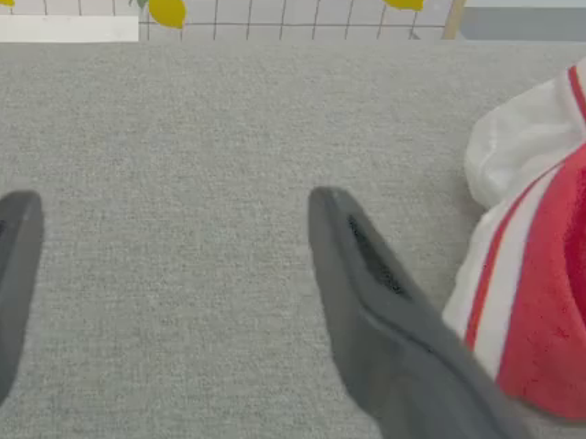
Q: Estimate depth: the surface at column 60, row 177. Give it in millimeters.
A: ~315 mm.
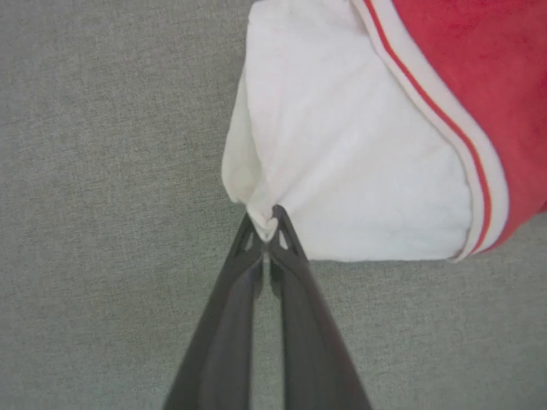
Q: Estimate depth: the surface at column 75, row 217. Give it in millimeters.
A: ~149 mm.
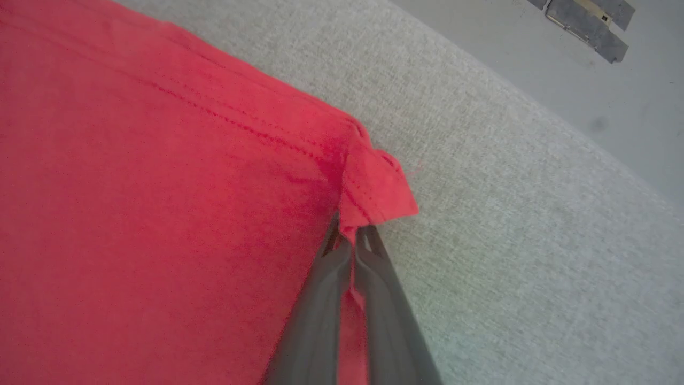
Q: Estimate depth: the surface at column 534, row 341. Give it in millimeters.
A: ~97 mm.
